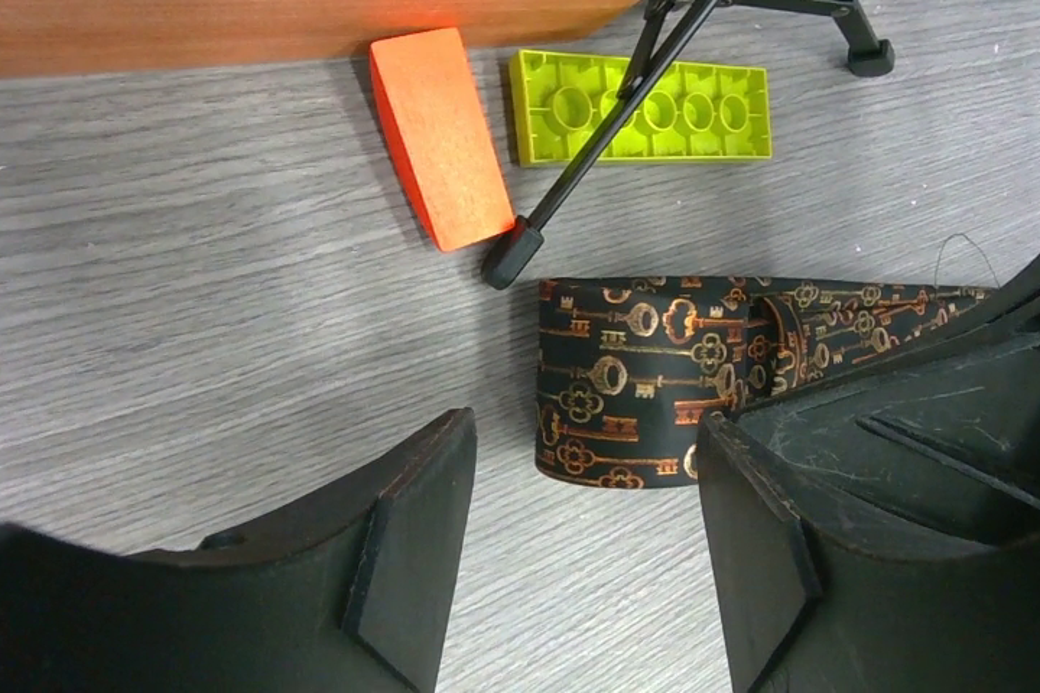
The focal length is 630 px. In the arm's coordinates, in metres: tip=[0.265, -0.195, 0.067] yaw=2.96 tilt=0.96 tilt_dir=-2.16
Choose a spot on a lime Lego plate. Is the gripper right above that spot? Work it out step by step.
Lime Lego plate: at (698, 121)
Going straight down, the gripper lands at: (499, 402)
Gap right in the image ≈ 0.069 m
Gap up in the image ≈ 0.095 m
Image right, in the arm's axes = (cos(yaw), sin(yaw)) = (cos(2.96), sin(2.96)) = (-0.984, 0.181)
Image up, in the arm's axes = (-sin(yaw), cos(yaw)) = (-0.181, -0.984)
Move = gap right × image right + gap up × image up = 0.069 × (-0.984, 0.181) + 0.095 × (-0.181, -0.984) = (-0.085, -0.081) m
New position = tip + move = (0.265, -0.195) + (-0.085, -0.081) = (0.180, -0.276) m
Length of the move = √((-0.085)² + (-0.081)²) = 0.117 m
Lined up (within 0.02 m)? 0.117 ≥ 0.02, so no
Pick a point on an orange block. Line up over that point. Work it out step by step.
Orange block: at (429, 109)
Going straight down, the gripper lands at: (499, 402)
Gap right in the image ≈ -0.027 m
Gap up in the image ≈ 0.080 m
Image right, in the arm's axes = (cos(yaw), sin(yaw)) = (cos(2.96), sin(2.96)) = (-0.984, 0.181)
Image up, in the arm's axes = (-sin(yaw), cos(yaw)) = (-0.181, -0.984)
Move = gap right × image right + gap up × image up = -0.027 × (-0.984, 0.181) + 0.080 × (-0.181, -0.984) = (0.012, -0.084) m
New position = tip + move = (0.265, -0.195) + (0.012, -0.084) = (0.277, -0.279) m
Length of the move = √(0.012² + (-0.084)²) = 0.085 m
Lined up before moving (within 0.02 m)? 0.085 ≥ 0.02, so no
